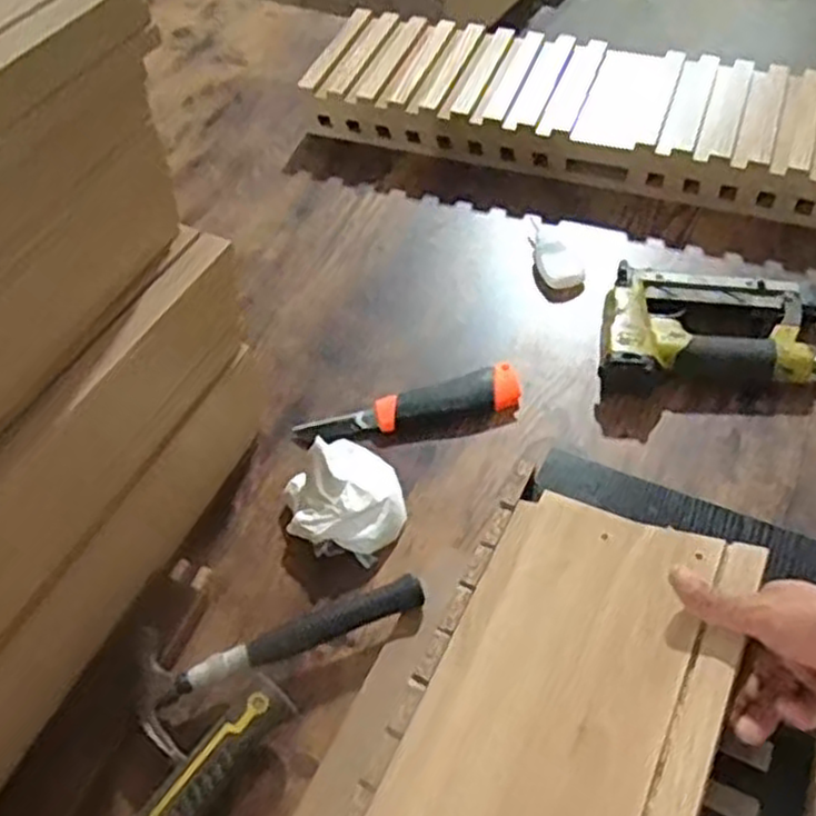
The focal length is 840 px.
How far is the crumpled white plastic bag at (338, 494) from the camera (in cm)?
65.8
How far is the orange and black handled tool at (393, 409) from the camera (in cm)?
71.9
